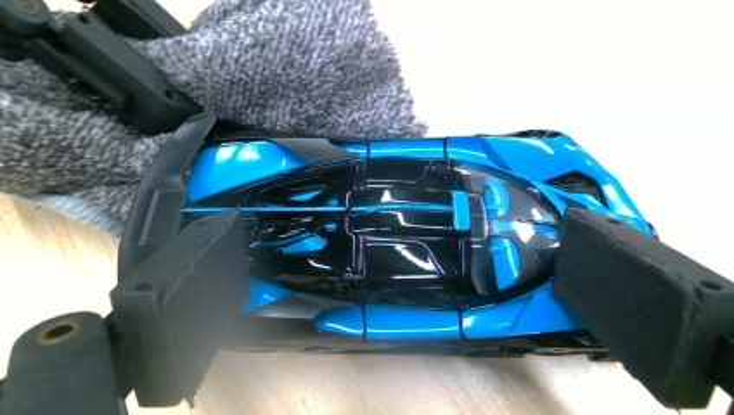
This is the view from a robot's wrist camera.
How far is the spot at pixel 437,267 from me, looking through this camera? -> 94 mm
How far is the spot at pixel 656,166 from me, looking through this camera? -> 140 mm
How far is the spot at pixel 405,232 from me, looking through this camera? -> 95 mm
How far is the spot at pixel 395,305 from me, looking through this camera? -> 96 mm
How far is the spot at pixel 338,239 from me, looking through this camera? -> 98 mm
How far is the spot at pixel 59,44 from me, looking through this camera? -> 102 mm
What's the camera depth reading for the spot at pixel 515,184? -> 112 mm
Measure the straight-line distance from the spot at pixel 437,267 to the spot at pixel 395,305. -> 14 mm
